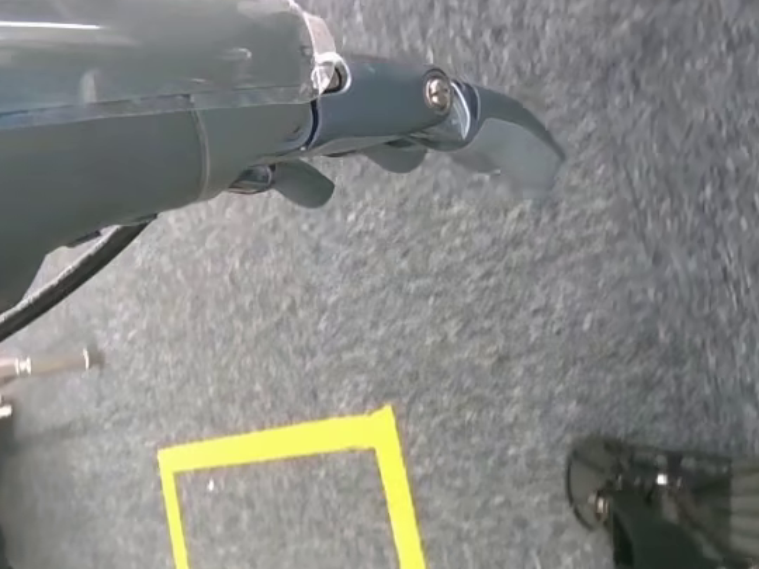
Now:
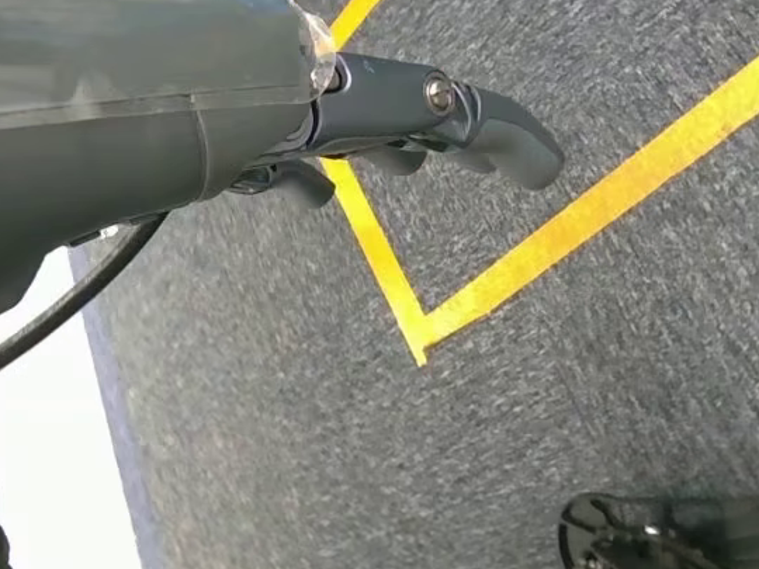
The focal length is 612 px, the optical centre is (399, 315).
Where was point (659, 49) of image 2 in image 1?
out of view
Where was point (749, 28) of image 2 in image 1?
out of view
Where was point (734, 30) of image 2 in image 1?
out of view
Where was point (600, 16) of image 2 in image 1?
out of view
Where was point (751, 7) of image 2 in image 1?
out of view
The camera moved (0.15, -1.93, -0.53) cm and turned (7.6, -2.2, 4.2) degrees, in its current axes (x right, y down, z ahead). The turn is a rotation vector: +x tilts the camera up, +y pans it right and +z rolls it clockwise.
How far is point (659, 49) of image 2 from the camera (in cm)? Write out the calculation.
Match in image 1: out of view, so can't triangulate
Estimated depth ≈ 26.4 cm
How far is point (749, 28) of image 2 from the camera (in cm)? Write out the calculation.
Match in image 1: out of view, so can't triangulate
Estimated depth ≈ 24.1 cm
